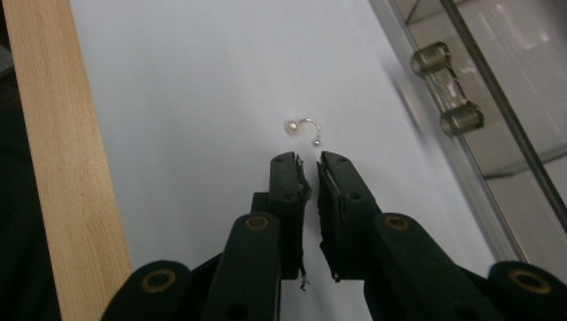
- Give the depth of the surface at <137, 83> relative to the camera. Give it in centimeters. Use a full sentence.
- The surface at <137, 83> is at a depth of 13.3 cm.
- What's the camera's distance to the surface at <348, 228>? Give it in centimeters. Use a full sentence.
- The depth of the surface at <348, 228> is 7.4 cm.
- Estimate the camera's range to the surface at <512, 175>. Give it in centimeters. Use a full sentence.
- The z-distance from the camera to the surface at <512, 175> is 11.3 cm.
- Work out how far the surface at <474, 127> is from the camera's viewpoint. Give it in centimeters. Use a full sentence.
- The surface at <474, 127> lies at roughly 10.0 cm from the camera.
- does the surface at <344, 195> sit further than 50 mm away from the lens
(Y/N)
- Y
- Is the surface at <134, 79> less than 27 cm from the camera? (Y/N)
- Y
